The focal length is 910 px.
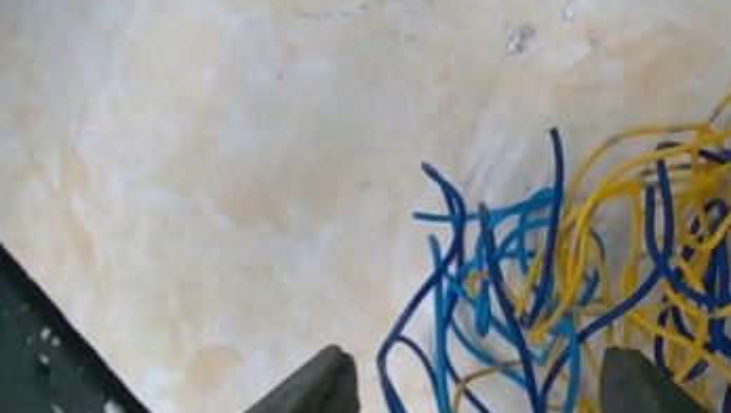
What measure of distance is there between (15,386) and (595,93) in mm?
247

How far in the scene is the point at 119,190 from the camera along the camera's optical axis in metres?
0.329

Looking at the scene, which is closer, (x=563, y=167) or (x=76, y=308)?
(x=563, y=167)

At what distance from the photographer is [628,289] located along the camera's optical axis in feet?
0.674

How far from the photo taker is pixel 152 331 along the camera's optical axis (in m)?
0.313

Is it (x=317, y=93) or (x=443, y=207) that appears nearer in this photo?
(x=443, y=207)

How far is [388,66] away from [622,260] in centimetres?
8.9

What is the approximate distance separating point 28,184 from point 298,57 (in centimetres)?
13.7

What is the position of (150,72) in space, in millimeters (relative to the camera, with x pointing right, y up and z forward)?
(-71, 45, 323)

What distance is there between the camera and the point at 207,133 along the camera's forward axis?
30.3 cm

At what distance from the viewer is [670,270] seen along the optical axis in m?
0.193

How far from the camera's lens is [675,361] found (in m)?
0.197

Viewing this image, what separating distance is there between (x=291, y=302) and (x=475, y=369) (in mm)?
66

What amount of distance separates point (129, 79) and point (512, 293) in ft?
0.558

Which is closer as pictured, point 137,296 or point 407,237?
point 407,237

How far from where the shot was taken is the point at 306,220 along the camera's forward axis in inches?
10.80

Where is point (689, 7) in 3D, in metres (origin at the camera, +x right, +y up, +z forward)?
(0.076, 0.047, 0.205)

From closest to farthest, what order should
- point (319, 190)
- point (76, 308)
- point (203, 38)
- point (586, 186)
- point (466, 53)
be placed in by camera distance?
point (586, 186) < point (466, 53) < point (319, 190) < point (203, 38) < point (76, 308)

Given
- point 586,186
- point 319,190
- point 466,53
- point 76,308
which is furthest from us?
point 76,308

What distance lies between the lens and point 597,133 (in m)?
0.218

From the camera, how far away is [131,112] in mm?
328

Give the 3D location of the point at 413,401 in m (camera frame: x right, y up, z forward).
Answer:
(0.014, -0.053, 0.246)
